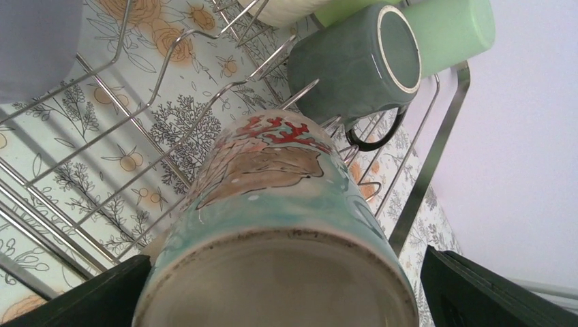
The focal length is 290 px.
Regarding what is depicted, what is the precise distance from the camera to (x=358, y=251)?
0.211 ft

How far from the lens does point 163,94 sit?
0.720 ft

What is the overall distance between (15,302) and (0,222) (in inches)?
1.75

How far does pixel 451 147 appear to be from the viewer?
445mm

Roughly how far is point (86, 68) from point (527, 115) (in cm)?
45.6

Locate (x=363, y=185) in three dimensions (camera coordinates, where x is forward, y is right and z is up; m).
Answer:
(0.379, 0.095, -0.025)

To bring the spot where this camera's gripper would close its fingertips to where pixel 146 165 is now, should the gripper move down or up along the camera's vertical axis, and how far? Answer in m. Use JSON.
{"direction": "up", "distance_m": 0.034}

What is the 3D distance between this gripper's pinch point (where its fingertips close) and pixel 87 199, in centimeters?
15.7

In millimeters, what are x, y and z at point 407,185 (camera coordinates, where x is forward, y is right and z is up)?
(457, 183, -30)

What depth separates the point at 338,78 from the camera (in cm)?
24.3

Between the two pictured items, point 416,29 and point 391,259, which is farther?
point 416,29

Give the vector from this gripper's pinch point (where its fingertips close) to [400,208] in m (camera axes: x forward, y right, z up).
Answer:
(0.341, 0.163, -0.030)

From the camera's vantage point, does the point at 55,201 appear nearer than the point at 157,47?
Yes

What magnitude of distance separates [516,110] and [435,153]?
166 mm

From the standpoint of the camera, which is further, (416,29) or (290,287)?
(416,29)

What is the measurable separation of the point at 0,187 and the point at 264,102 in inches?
7.75

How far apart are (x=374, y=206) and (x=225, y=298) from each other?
0.34m

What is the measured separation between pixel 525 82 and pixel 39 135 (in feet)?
1.50

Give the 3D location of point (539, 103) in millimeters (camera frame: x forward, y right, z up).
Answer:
(341, 294, 74)

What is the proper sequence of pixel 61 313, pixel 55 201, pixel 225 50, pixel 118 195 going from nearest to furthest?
pixel 61 313 < pixel 55 201 < pixel 118 195 < pixel 225 50

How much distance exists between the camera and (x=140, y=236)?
0.624 feet

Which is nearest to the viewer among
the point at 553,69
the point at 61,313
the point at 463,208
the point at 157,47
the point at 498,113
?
the point at 61,313

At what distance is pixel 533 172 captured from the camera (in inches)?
15.65

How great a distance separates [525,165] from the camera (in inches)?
15.68

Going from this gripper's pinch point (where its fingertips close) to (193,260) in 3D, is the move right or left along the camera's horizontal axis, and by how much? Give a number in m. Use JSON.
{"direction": "left", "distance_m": 0.023}

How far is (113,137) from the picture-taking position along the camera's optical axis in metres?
0.20

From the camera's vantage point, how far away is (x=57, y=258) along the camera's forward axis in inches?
6.73
